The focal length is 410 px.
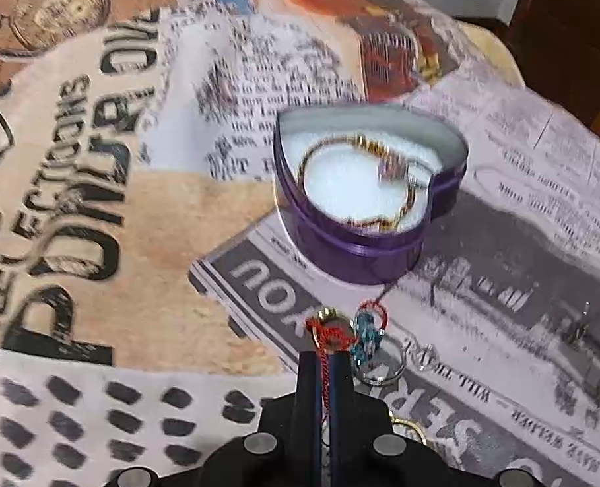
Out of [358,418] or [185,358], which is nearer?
[358,418]

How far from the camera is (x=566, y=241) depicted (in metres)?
0.189

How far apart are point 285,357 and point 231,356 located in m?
0.021

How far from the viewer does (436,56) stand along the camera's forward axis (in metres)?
0.340

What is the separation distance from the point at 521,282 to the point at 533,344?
0.033 m

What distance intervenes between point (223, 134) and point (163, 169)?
4.6 cm

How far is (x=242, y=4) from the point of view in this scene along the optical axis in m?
0.475

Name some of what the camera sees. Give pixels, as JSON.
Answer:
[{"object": "red cord", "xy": [324, 342]}]

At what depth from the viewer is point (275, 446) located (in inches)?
3.00

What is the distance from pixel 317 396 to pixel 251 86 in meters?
0.211

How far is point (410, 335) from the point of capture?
0.521 ft

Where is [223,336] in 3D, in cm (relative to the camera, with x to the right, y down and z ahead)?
(-3.0, 3.6, 15.2)

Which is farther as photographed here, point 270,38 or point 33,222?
point 270,38

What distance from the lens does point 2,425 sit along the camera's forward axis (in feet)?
0.297

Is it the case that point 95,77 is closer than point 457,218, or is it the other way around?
point 457,218

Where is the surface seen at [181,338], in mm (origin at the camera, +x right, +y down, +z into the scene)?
(-45, 35, 145)

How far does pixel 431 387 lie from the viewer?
0.469 feet

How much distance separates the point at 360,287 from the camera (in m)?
0.178
